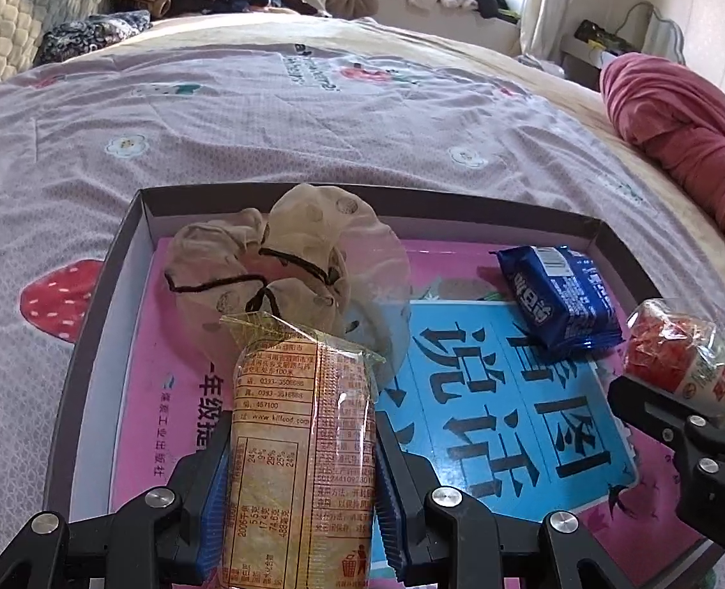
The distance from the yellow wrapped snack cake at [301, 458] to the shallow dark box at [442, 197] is 17.0 centimeters.
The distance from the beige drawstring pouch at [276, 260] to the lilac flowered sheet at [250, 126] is 20.0 centimeters.
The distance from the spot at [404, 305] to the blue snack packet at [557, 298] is 8.3 centimeters.
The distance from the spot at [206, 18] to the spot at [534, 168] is 117.7 centimeters.
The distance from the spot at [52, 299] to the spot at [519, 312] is 24.1 centimeters.
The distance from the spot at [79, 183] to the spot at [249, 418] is 22.0 centimeters.
